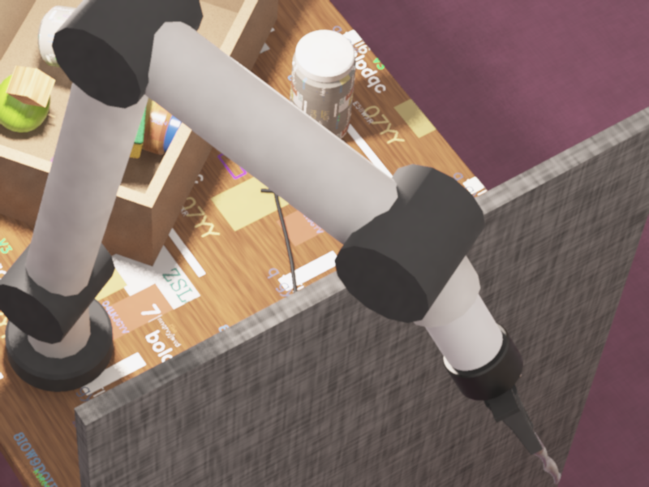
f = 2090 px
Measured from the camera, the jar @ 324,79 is 2.40 m away.
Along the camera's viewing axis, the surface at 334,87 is 2.41 m out.
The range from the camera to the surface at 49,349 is 2.27 m.
